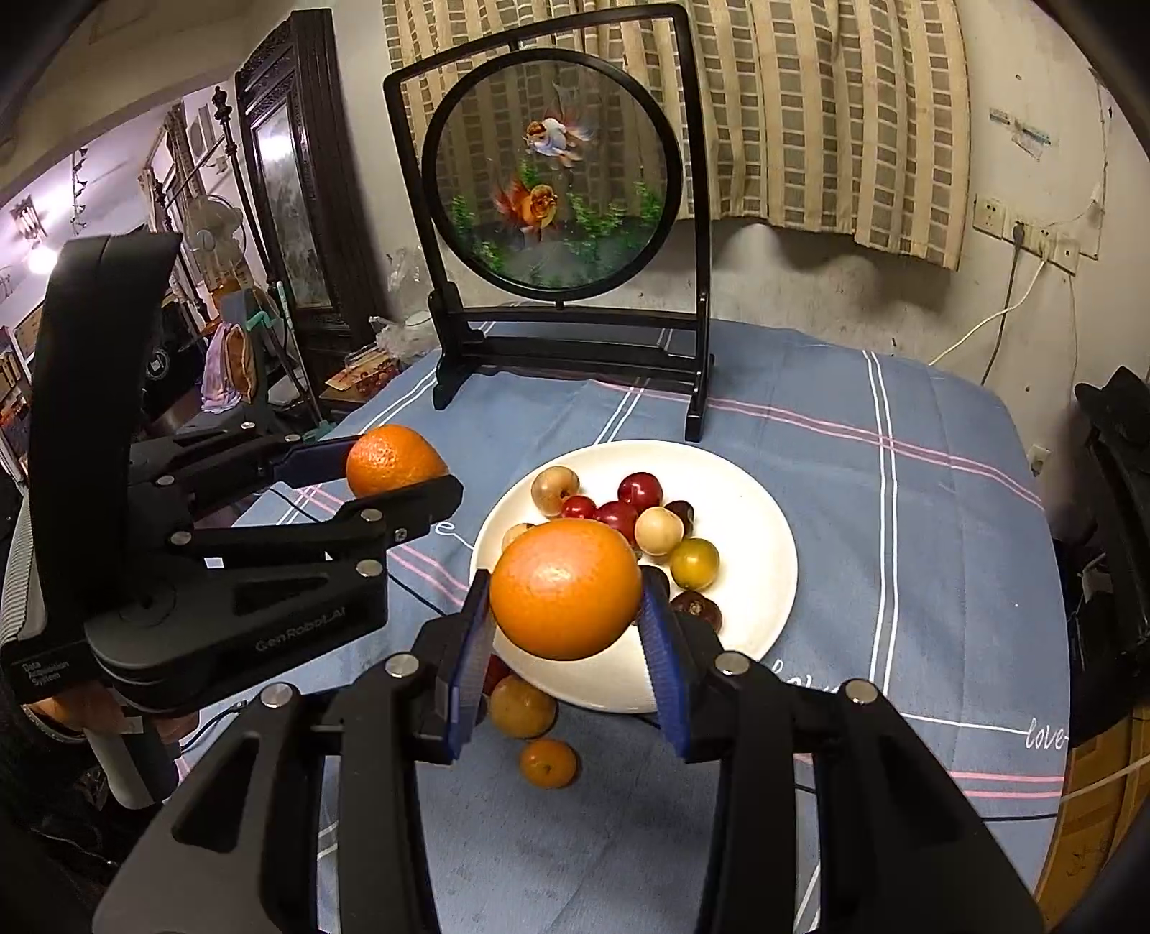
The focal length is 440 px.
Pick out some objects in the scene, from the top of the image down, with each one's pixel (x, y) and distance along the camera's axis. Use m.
- black framed goldfish screen: [540, 176]; 0.395 m
- clear plastic bag: [407, 340]; 1.258 m
- beige round fruit: [553, 485]; 0.383 m
- beige round fruit: [658, 530]; 0.326 m
- brown round fruit: [694, 563]; 0.311 m
- white plate: [754, 590]; 0.309 m
- brown round fruit: [690, 602]; 0.299 m
- beige round fruit: [518, 708]; 0.257 m

